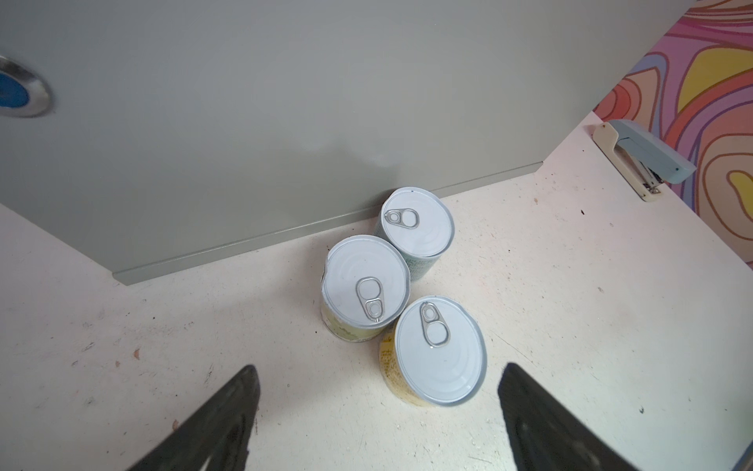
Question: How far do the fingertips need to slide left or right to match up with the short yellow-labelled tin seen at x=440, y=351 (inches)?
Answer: 1.9in right

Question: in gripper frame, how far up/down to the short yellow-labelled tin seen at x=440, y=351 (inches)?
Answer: 3.1in down

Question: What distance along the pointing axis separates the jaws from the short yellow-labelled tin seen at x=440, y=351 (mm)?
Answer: 80mm

